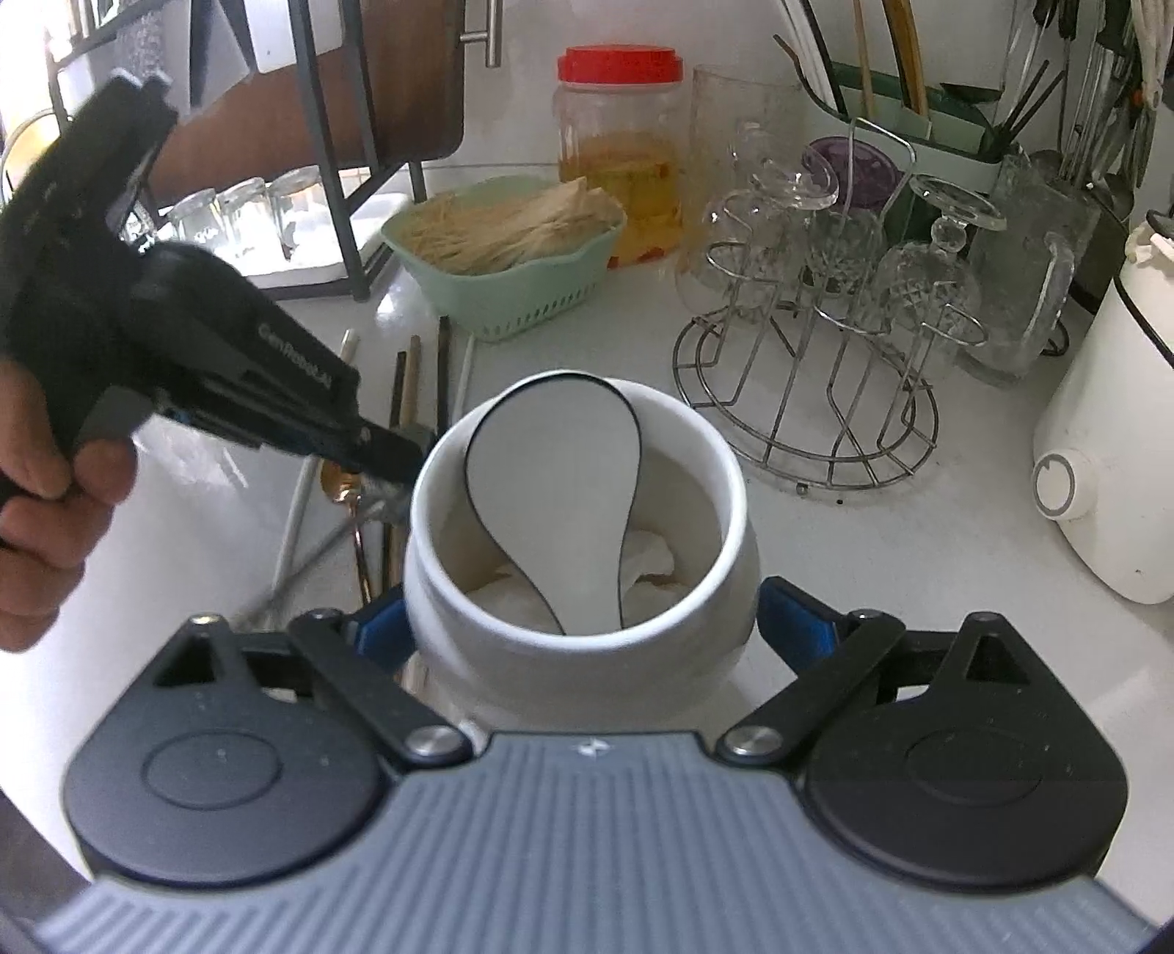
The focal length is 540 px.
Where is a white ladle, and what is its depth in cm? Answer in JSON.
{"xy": [552, 459], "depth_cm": 11.8}
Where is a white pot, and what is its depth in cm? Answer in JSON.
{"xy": [515, 677], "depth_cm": 8.7}
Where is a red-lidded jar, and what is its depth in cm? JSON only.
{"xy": [617, 100], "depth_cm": 32.1}
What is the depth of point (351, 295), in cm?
38.4
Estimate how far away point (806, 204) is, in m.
0.231
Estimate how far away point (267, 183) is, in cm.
38.6
